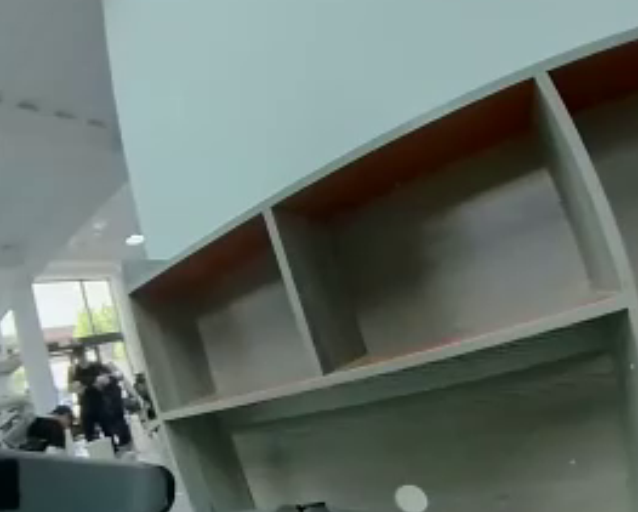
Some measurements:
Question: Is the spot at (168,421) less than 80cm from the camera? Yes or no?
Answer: Yes.

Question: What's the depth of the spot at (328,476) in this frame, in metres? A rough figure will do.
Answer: 0.51m.

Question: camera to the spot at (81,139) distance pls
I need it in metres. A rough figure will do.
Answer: 2.24m.

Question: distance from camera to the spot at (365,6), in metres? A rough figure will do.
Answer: 0.52m.

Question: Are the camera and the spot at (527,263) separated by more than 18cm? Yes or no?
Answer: Yes.

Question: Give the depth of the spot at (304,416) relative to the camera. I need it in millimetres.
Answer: 538mm.

